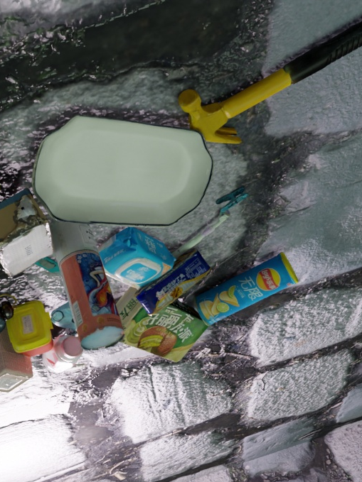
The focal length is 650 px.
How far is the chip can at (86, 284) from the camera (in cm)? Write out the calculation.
Edge pixels: (66, 221), (102, 348)
Actual size across the view ≈ 20.3 cm
Size in pixels = √((102 − 66)² + (348 − 221)²) = 132 px
Distance from the camera = focal length × actual size ÷ size in pixels = 650 × 20.3 ÷ 132 = 100.0 cm
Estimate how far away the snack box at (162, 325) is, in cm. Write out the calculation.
Edge pixels: (116, 304), (200, 336)
Actual size across the view ≈ 18.6 cm
Size in pixels = √((200 − 116)² + (336 − 304)²) = 90 px
Distance from the camera = focal length × actual size ÷ size in pixels = 650 × 18.6 ÷ 90 = 134.3 cm
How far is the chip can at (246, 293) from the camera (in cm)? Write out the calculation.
Edge pixels: (197, 312), (291, 266)
Actual size across the view ≈ 21.8 cm
Size in pixels = √((291 − 197)² + (312 − 266)²) = 105 px
Distance from the camera = focal length × actual size ÷ size in pixels = 650 × 21.8 ÷ 105 = 135.0 cm
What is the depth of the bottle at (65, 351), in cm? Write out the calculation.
Edge pixels: (77, 337), (49, 370)
Actual size across the view ≈ 8.6 cm
Size in pixels = √((77 − 49)² + (370 − 337)²) = 43 px
Distance from the camera = focal length × actual size ÷ size in pixels = 650 × 8.6 ÷ 43 = 130.0 cm
